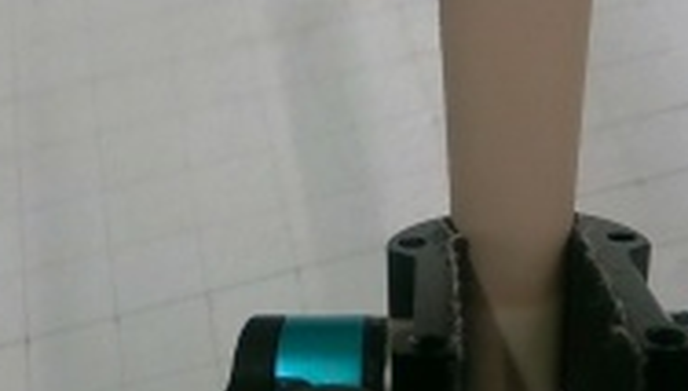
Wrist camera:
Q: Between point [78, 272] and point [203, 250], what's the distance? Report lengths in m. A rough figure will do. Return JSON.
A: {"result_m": 0.03}
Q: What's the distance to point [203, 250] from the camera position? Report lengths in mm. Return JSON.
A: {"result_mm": 218}
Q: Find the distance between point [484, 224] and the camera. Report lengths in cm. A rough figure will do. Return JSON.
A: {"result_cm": 9}
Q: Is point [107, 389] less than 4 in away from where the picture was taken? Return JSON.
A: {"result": false}
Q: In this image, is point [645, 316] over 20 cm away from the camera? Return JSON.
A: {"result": false}
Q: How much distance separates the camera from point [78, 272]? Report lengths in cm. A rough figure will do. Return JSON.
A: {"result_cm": 22}
